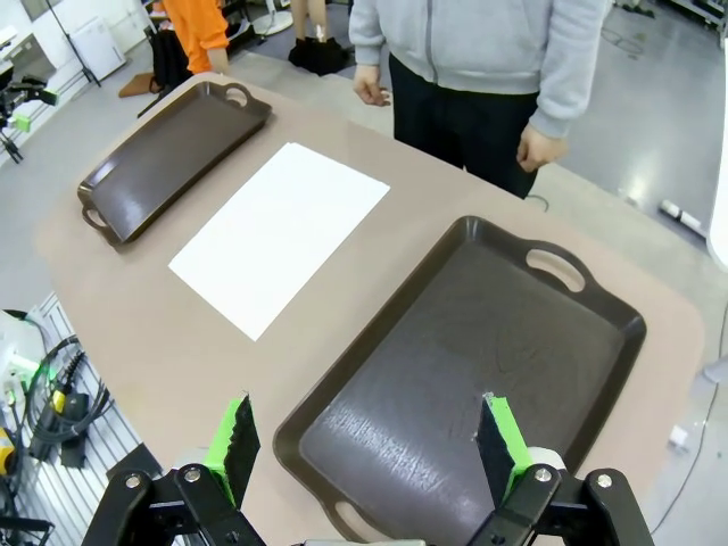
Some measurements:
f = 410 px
The distance from the sheet seen at column 279, row 231 to the spot at column 61, row 19 is 144.5 inches.
The sheet seen at column 279, row 231 sits 23.6 inches from the camera.
Of the spot at column 61, row 19 and the spot at column 705, row 230, the more remote from the camera is the spot at column 61, row 19.
